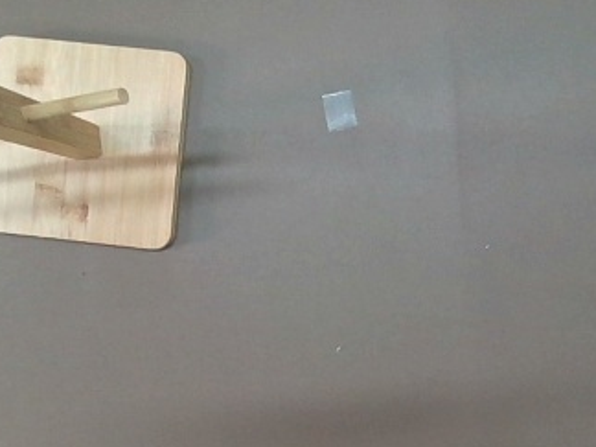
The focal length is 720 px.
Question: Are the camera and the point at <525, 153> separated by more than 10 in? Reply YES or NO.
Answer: YES.

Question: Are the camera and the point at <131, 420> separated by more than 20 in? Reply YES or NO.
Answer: YES.

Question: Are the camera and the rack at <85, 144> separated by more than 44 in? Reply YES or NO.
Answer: NO.

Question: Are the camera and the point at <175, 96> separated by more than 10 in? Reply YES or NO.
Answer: YES.

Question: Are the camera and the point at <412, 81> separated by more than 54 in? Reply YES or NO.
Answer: NO.

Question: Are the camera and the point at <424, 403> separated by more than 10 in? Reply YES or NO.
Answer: YES.

